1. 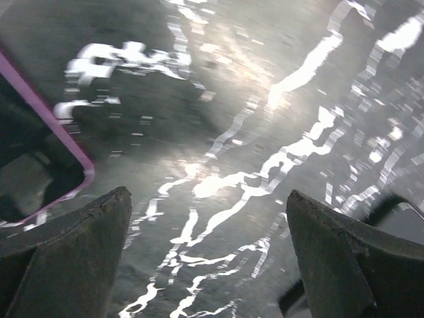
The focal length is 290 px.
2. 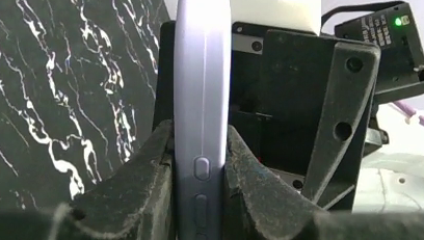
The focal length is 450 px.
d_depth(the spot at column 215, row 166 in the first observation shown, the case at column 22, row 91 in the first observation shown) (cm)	4.3
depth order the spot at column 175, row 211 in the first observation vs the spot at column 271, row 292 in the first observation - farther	spot at column 271, row 292 in the first observation
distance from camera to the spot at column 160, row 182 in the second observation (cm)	9.4
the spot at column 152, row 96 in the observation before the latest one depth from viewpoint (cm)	17.3
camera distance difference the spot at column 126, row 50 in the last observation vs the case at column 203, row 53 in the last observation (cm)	50.4
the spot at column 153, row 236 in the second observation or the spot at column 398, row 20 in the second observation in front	spot at column 153, row 236 in the second observation
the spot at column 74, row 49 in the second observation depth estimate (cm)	49.5
